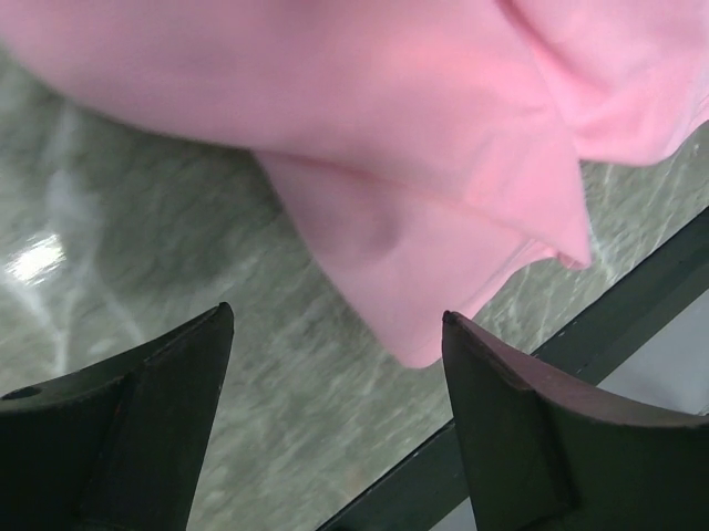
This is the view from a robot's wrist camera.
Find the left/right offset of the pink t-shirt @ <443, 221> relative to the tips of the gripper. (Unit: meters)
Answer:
Around 0.042 m right.
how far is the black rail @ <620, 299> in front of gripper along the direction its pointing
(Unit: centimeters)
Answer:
Around 11.4 cm forward.
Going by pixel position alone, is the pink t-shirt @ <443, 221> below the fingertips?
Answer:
No.
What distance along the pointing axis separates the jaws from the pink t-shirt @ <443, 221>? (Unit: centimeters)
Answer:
It's 4.7 cm.
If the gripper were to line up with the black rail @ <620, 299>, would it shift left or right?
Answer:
Pretty sure it's right.
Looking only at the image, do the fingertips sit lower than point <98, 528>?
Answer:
No.
